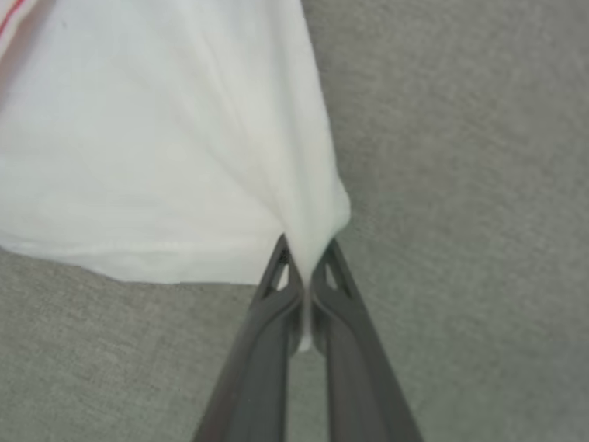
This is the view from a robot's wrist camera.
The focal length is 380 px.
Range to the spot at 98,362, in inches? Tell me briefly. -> In camera coordinates, the spot at 98,362 has a depth of 5.3 inches.
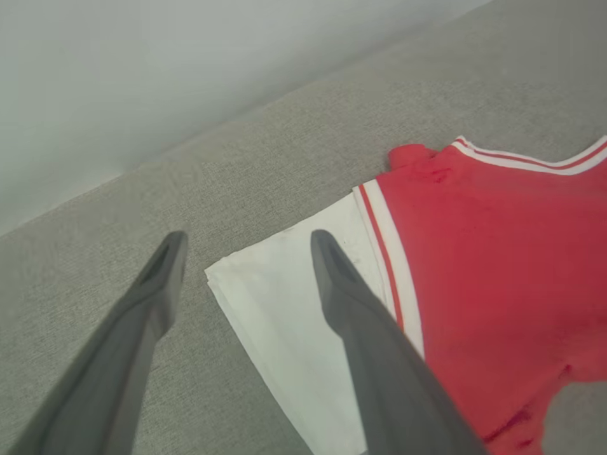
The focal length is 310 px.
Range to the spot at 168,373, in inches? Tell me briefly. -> In camera coordinates, the spot at 168,373 has a depth of 7.1 inches.
